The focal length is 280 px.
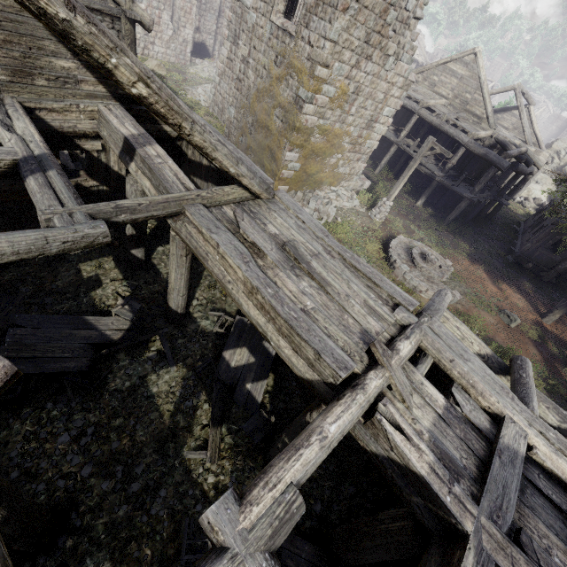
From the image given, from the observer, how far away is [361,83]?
12320mm

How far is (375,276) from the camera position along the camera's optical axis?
6070mm

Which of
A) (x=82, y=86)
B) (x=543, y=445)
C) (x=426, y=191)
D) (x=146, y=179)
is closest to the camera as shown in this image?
(x=543, y=445)

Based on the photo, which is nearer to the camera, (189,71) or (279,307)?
(279,307)

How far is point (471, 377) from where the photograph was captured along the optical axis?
4.95 meters

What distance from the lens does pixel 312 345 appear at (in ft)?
14.0

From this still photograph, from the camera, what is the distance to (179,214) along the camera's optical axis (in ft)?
19.4

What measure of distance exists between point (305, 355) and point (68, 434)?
6.17m

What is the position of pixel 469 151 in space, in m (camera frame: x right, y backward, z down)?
(11.83, -17.98, -8.35)

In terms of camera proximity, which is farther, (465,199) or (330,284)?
(465,199)

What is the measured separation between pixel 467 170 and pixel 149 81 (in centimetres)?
2236

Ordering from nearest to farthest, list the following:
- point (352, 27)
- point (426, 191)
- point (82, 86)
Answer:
point (82, 86), point (352, 27), point (426, 191)

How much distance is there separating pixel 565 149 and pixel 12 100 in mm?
48626

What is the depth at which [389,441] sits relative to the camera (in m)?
3.80

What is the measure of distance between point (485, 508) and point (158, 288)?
9.20 metres

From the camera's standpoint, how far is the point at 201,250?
556cm

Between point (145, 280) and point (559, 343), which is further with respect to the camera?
point (559, 343)

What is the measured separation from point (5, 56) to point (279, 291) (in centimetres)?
754

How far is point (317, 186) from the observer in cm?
1586

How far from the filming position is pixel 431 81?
21031mm

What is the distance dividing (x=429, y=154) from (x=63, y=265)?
53.1ft

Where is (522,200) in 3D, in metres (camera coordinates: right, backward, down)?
(25.45, -30.22, -8.83)

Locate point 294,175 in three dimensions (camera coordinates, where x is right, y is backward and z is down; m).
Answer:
(0.56, -14.34, -5.44)
